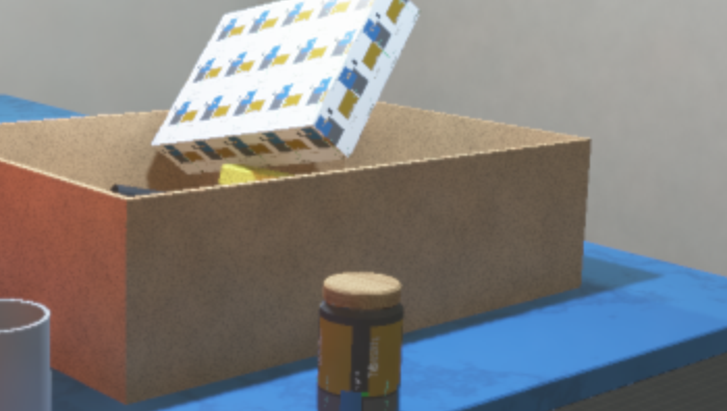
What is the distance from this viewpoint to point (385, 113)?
1649 millimetres

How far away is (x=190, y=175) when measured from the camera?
60.87 inches

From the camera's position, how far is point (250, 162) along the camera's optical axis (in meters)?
1.407

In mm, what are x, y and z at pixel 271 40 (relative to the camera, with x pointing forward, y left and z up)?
(1431, 102, 183)

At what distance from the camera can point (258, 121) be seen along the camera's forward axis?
4.397ft

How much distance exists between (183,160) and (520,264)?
403 millimetres

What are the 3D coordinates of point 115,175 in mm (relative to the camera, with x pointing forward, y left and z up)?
(1474, 282, 34)

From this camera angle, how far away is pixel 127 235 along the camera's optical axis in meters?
1.025

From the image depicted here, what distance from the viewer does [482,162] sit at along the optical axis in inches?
51.32

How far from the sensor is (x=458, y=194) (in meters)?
1.286

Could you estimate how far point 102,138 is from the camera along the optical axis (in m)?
1.454

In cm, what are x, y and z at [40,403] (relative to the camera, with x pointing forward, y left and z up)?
(94.1, 23.3, -14.3)

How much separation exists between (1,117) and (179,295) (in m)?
1.592

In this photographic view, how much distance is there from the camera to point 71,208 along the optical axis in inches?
42.54
